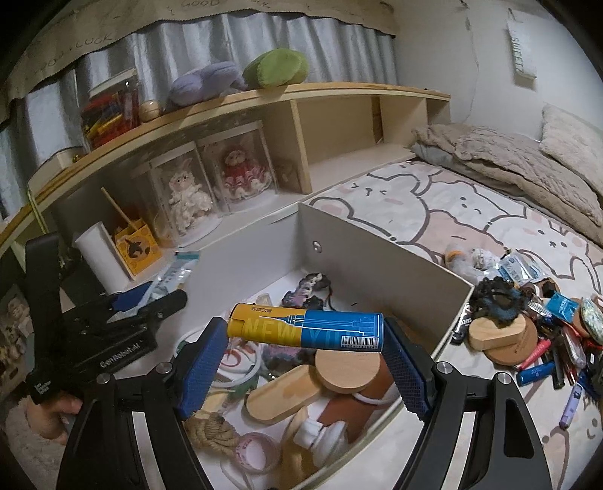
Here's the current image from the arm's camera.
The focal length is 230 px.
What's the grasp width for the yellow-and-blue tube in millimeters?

18 mm

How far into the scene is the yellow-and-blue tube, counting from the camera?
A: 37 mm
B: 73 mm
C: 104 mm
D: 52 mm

C

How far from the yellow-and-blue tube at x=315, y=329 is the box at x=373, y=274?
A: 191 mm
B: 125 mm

A

